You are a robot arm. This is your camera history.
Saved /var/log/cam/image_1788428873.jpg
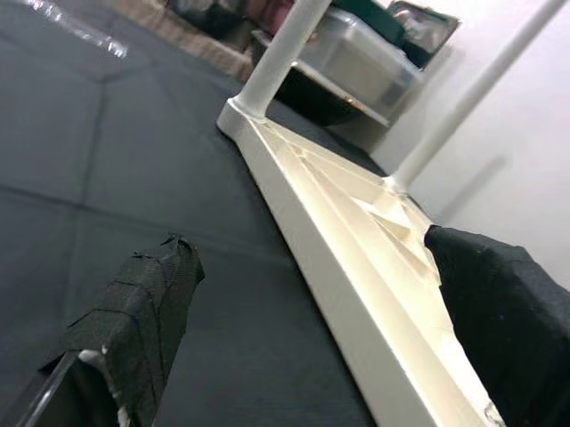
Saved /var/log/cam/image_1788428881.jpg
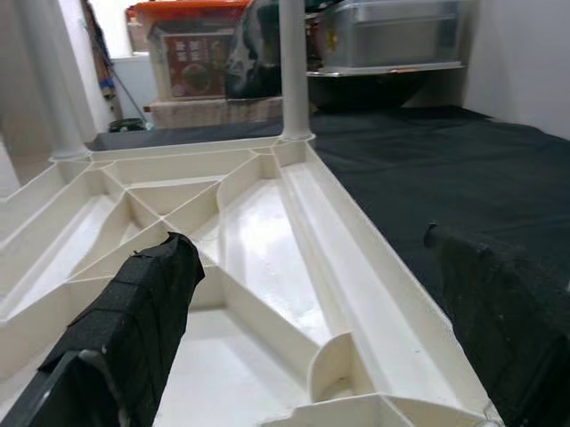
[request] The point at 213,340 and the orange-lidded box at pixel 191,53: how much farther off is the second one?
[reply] 0.846 meters.
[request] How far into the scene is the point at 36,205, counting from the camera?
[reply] 0.414 meters.
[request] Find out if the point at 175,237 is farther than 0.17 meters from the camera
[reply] Nope.
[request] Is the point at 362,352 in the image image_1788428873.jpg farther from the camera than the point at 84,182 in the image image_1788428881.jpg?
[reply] Nope.
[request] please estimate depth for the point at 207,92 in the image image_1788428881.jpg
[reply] 1.126 meters.
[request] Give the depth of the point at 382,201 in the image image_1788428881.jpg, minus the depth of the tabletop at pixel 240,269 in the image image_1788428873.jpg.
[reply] 0.165 meters.
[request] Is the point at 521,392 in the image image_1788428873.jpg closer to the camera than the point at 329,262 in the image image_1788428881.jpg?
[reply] Yep.
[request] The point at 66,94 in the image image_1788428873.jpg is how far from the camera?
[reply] 0.294 meters.
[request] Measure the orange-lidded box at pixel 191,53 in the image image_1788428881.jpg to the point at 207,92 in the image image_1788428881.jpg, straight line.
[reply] 0.116 meters.
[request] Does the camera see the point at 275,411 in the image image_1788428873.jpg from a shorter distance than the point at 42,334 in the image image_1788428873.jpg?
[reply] Nope.
